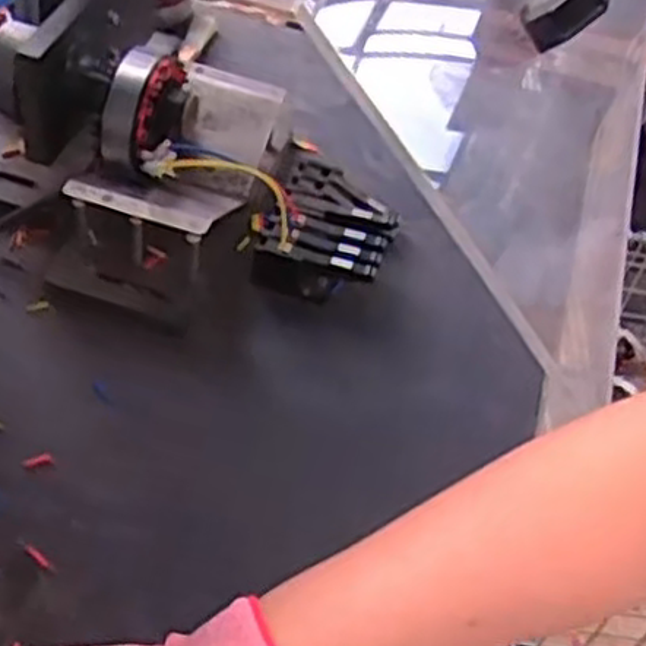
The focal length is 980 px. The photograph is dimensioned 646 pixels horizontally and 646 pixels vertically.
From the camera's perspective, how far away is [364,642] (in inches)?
13.95

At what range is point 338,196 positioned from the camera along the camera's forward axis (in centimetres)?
70.9

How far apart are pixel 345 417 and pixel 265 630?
26.1 centimetres

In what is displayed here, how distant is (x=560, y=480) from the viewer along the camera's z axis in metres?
0.372

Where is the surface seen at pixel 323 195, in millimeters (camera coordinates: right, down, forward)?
(0, -93, 706)

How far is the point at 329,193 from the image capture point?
707 millimetres

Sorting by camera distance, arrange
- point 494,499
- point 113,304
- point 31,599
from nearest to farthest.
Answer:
1. point 494,499
2. point 31,599
3. point 113,304

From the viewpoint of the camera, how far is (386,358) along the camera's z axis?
2.147ft

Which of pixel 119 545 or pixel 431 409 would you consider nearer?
pixel 119 545

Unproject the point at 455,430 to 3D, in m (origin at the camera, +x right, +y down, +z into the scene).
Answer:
(0.080, 0.065, 0.601)

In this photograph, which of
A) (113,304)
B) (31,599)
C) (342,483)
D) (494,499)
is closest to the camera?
(494,499)

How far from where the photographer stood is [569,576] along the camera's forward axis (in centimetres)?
36.9

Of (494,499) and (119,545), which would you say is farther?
(119,545)

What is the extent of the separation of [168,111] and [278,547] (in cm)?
29.7

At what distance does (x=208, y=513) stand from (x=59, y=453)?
0.312 ft

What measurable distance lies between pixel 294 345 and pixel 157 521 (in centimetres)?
16.2

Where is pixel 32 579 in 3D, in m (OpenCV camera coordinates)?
(-0.153, 0.135, 0.510)

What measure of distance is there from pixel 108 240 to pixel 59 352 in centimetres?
9.2

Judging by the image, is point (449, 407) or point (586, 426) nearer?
point (586, 426)

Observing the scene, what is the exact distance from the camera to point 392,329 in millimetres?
674

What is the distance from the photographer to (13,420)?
583mm

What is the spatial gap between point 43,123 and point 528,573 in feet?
1.504

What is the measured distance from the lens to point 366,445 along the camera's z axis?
59.3cm
